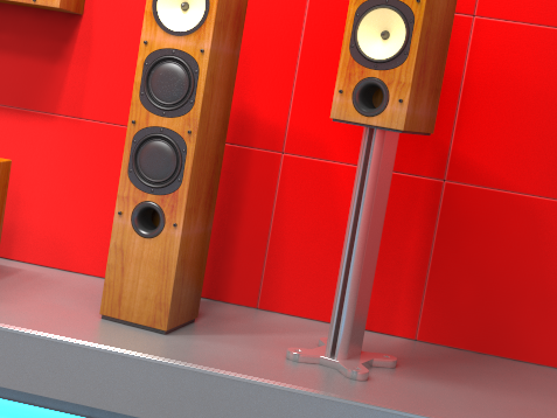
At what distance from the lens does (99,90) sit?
3288 millimetres

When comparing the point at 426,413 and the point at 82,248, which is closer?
the point at 426,413

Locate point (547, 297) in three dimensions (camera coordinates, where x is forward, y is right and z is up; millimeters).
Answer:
(3171, 801, -263)

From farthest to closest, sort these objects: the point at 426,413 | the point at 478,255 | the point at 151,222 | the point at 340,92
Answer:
1. the point at 478,255
2. the point at 151,222
3. the point at 340,92
4. the point at 426,413

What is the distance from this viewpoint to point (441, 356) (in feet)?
10.1

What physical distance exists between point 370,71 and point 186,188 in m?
0.57

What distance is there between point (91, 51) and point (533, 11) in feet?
4.47

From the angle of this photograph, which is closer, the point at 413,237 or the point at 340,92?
the point at 340,92

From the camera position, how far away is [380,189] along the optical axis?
8.97 feet

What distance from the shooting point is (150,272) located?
2772mm

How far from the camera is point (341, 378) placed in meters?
2.65

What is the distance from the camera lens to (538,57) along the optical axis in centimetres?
311

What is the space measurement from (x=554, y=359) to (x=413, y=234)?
0.56 metres

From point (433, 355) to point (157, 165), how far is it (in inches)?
39.6

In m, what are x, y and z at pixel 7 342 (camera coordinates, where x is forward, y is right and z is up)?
(2.57, -0.68, -0.34)

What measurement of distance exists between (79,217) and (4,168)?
386mm

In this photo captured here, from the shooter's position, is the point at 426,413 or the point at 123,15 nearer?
the point at 426,413

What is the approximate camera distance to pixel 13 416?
2678mm

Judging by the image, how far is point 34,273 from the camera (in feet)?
10.6

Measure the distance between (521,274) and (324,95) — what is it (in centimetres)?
80

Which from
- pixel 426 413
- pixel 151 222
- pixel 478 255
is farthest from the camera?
pixel 478 255

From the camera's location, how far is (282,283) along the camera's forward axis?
129 inches

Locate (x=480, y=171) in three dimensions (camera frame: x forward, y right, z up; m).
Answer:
(3.16, 0.61, 0.12)
